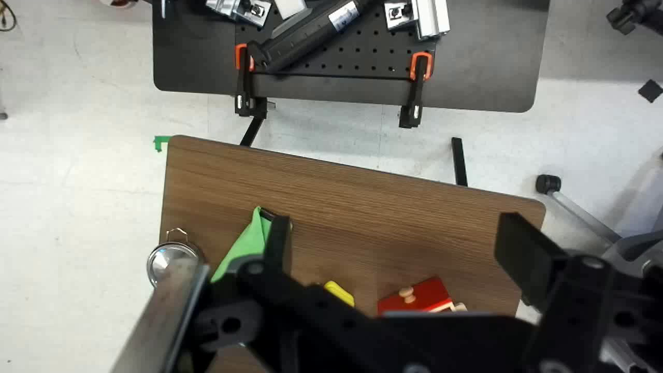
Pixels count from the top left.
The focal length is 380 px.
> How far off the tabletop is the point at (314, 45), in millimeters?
21mm.
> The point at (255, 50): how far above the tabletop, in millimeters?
22mm.
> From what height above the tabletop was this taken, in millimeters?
626mm.
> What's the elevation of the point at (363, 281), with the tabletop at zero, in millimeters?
0mm.
